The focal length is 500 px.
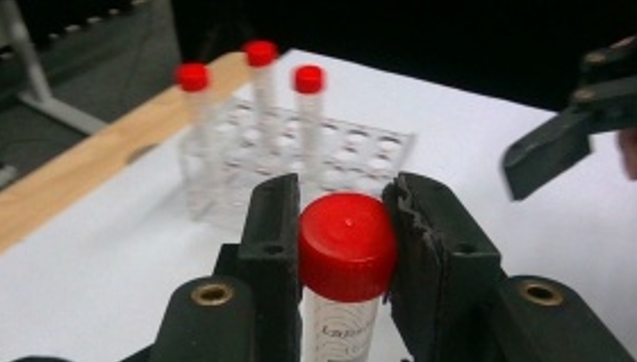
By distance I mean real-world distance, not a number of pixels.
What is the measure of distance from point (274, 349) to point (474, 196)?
368 millimetres

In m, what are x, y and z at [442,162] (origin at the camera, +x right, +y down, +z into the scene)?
(0.112, -0.016, 0.456)

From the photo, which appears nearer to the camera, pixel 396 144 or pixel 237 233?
pixel 396 144

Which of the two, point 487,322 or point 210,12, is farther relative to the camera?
point 210,12

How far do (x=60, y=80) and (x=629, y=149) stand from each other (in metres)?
2.058

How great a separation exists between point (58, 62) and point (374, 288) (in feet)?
7.500

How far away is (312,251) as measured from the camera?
84 mm

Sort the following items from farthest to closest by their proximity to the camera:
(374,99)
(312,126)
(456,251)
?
(374,99) → (312,126) → (456,251)

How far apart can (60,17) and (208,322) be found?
2.474m

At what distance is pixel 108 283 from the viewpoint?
343 millimetres

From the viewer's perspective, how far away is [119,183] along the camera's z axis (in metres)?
0.431

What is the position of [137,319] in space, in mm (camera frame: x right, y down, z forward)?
(-120, 92, 319)

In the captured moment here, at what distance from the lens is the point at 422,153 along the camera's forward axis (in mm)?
466

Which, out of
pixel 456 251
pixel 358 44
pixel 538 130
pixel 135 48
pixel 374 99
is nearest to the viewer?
pixel 456 251

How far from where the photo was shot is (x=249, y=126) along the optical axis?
0.376m

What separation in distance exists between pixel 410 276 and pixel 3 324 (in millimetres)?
331

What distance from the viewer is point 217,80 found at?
0.621m

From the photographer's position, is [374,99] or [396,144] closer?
[396,144]

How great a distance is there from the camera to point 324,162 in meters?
0.342

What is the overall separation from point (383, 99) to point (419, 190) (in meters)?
0.462

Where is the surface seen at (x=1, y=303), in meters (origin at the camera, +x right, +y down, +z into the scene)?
(-0.218, 0.084, 0.327)

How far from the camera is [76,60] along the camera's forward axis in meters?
2.038

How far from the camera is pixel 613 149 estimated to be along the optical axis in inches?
18.44
